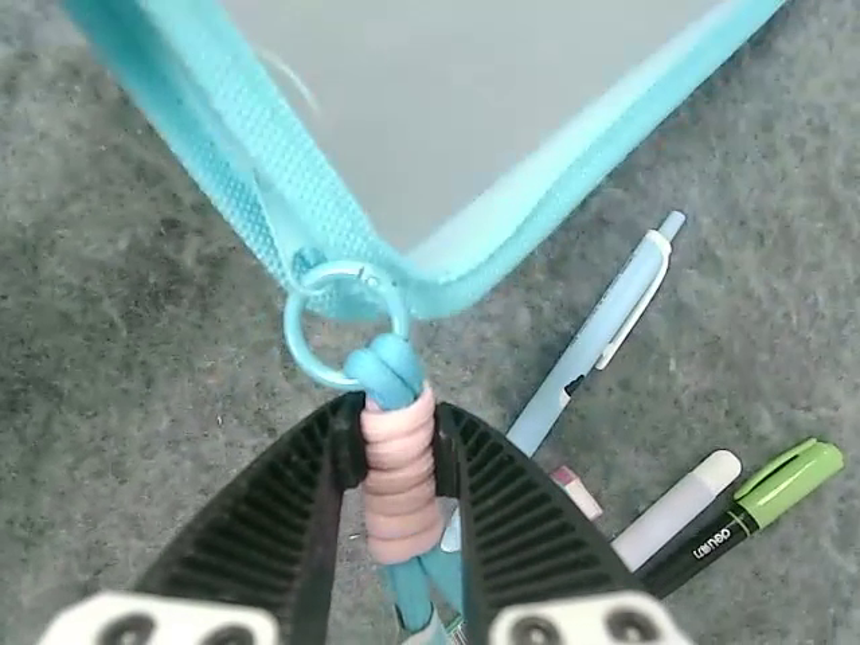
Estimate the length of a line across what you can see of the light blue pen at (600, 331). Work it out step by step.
True span ~ 1.5 cm
Endpoints: (586, 321), (620, 345)
Apparent span = sqrt((620 - 586)**2 + (345 - 321)**2) = 42 px
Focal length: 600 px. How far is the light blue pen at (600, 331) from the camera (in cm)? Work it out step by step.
Depth = focal length * true span / apparent span = 600 * 1.5 / 42 = 21.4 cm
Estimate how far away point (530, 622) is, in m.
0.076
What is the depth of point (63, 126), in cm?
18.5
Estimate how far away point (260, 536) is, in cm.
9.1
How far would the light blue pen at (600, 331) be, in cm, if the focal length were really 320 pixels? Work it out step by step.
Depth = focal length * true span / apparent span = 320 * 1.5 / 42 = 11.4 cm
